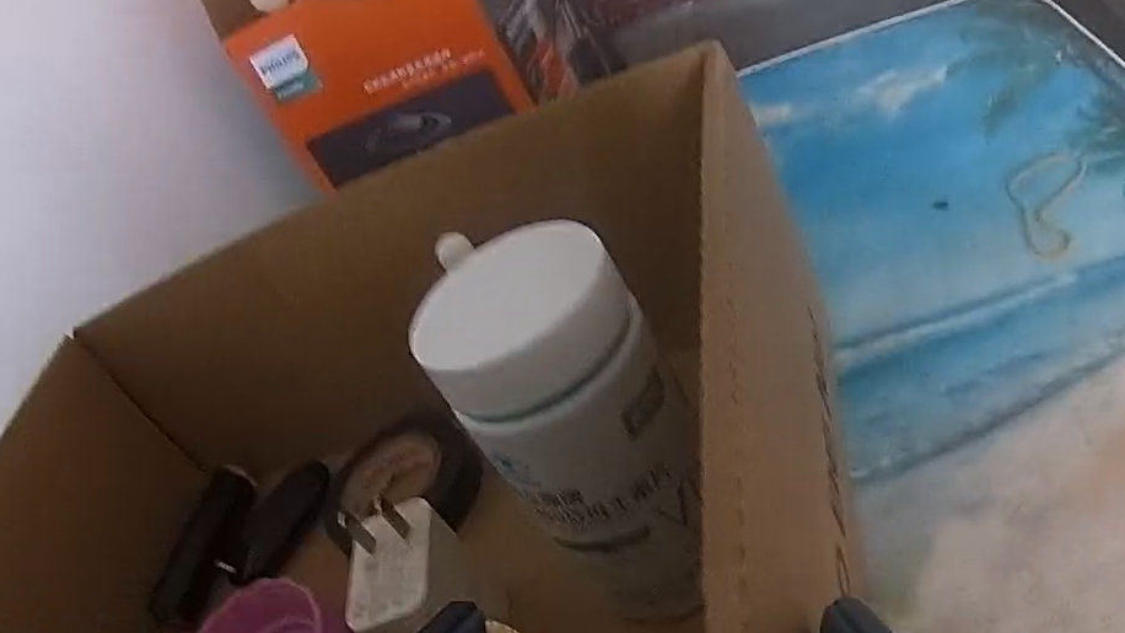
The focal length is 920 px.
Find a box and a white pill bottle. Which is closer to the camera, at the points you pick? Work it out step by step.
Box: at (488, 26), depth ~ 115.4 cm
White pill bottle: at (536, 343), depth ~ 18.9 cm
Comparison: 18.9 < 115.4
Answer: white pill bottle
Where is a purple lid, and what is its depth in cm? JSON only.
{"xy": [269, 626], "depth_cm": 28.4}
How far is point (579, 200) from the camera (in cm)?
29.2
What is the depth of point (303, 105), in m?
1.273
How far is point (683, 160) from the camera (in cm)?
27.9
